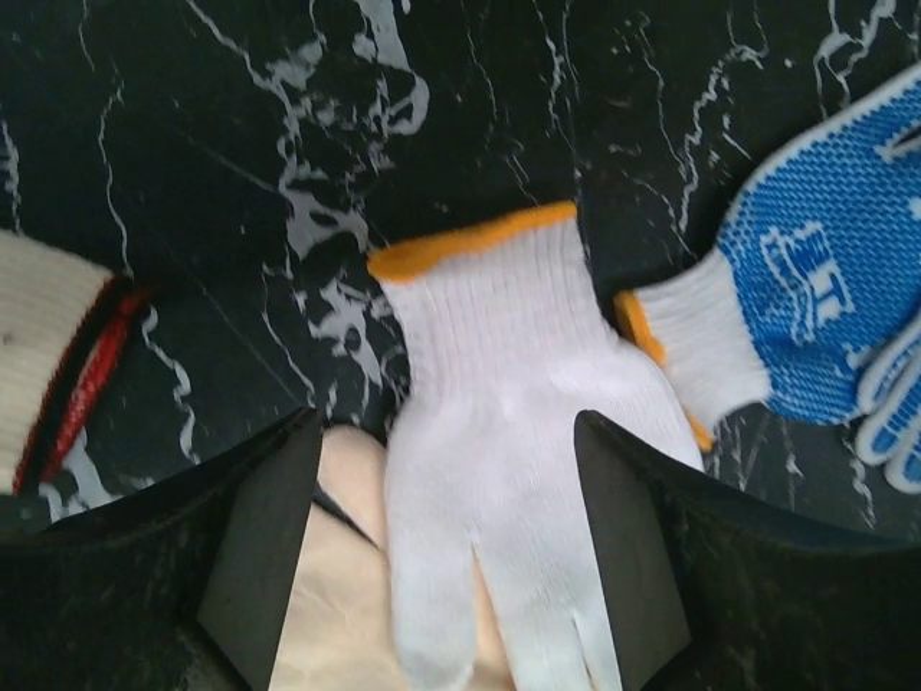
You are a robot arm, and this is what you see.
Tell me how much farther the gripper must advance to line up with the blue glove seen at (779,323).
8.1 cm
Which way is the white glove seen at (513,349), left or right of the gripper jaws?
right
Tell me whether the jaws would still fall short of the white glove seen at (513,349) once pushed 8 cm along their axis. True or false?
false
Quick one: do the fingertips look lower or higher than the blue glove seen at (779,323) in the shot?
lower
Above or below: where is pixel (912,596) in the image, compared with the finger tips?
below
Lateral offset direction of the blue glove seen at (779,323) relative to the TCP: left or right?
right
